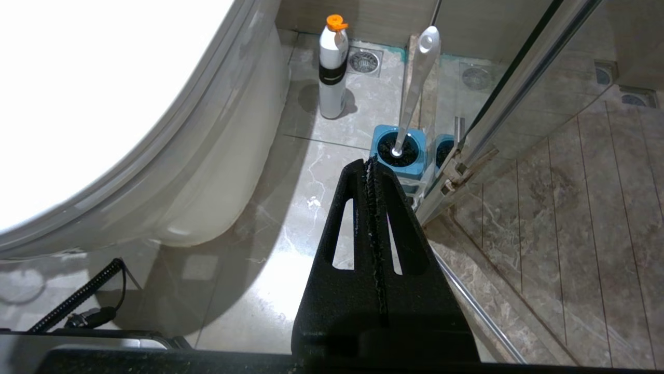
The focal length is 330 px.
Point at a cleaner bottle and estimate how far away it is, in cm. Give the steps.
Position in the image: (333, 57)
Edges: (319, 66), (346, 66)
Size in pixels = 346 - 319 = 27 px
Physical size ≈ 6.0 cm
Distance = focal length * physical size / size in pixels = 330 * 6.0 / 27 = 73.3 cm
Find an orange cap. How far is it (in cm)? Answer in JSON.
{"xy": [335, 19], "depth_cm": 62.0}
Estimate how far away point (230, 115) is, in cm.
46.1
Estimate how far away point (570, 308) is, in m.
0.657
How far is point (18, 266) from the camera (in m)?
0.695
